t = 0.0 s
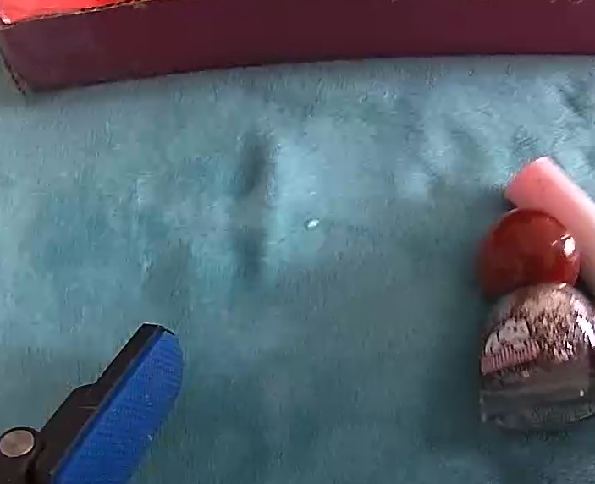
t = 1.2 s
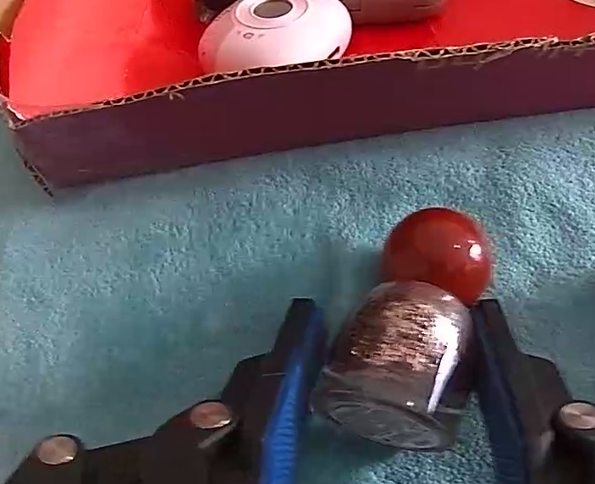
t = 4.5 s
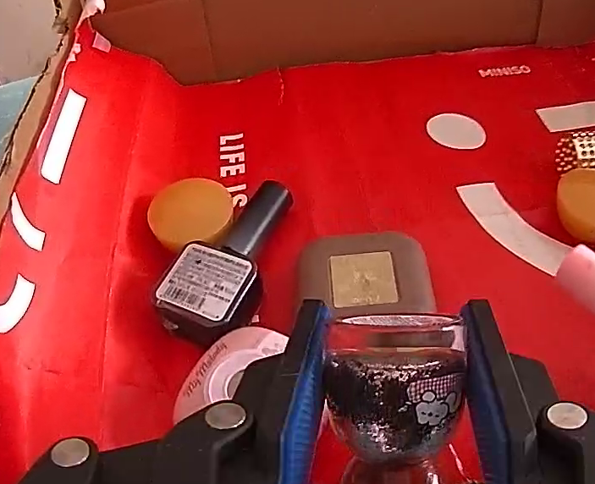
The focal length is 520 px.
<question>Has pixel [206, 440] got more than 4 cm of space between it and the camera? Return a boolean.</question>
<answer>True</answer>
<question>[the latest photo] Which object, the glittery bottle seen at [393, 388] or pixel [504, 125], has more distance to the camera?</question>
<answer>Pixel [504, 125].</answer>
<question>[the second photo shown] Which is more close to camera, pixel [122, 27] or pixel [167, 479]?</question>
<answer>Pixel [167, 479].</answer>
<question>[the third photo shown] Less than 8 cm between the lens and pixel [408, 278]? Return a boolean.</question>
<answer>False</answer>
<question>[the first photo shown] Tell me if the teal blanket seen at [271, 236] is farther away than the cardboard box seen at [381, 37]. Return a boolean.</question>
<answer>False</answer>
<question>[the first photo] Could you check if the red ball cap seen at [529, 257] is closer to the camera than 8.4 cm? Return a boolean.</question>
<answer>False</answer>
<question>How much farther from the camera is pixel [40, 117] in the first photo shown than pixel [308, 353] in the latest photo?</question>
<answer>6.8 cm.</answer>
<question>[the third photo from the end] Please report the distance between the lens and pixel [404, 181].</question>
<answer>15.3 cm.</answer>
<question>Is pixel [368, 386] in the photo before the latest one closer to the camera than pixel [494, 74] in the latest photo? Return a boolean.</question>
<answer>True</answer>
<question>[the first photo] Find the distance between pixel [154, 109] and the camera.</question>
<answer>17.1 cm.</answer>
